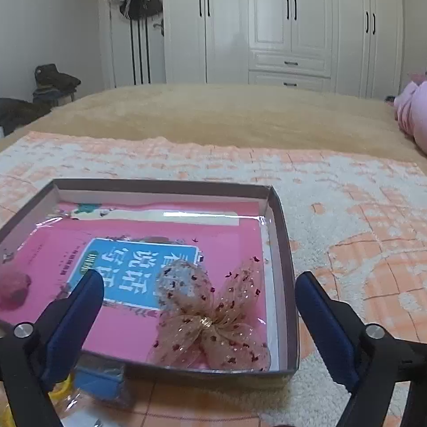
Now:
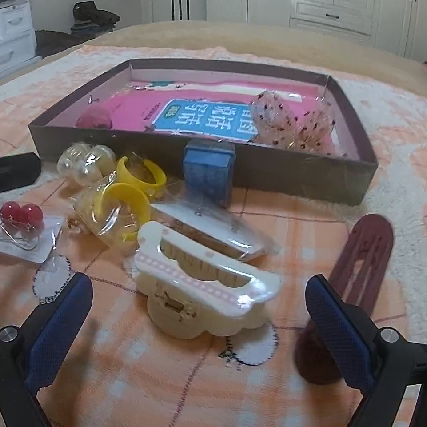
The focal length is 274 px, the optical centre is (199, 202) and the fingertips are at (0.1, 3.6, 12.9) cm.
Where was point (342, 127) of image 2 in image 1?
[278, 277]
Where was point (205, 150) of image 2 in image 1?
[93, 374]
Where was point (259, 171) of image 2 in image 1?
[161, 376]
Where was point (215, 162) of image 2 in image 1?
[102, 392]
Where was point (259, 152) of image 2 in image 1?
[154, 370]
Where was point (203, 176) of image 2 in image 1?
[96, 397]
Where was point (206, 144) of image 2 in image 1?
[96, 365]
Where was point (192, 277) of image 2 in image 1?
out of view
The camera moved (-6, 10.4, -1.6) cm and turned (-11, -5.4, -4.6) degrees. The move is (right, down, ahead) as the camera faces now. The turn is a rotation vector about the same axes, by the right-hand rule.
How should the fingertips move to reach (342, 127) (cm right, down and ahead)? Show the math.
Match in image 1: (278, 277)
Lens distortion: too large to triangulate
Estimated depth ≈ 25.0 cm
Right of the camera ≈ 15.0 cm
Down from the camera ≈ -7.9 cm
Offset = (right, down, depth) - fingertips = (15.0, -7.9, 25.0) - (0.1, 3.6, 12.9) = (14.9, -11.5, 12.1) cm
Would the fingertips close on that exact spot? no
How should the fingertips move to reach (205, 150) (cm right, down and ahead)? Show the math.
Match in image 1: (93, 374)
Lens distortion: too large to triangulate
Estimated depth ≈ 17.1 cm
Right of the camera = (x - centre x) * depth / focal length = (205 - 199) * 17.1 / 274 = 0.4 cm
Down from the camera = (y - centre y) * depth / focal length = (150 - 202) * 17.1 / 274 = -3.2 cm
Offset = (right, down, depth) - fingertips = (0.4, -3.2, 17.1) - (0.1, 3.6, 12.9) = (0.3, -6.8, 4.2) cm
Would the fingertips close on that exact spot? no
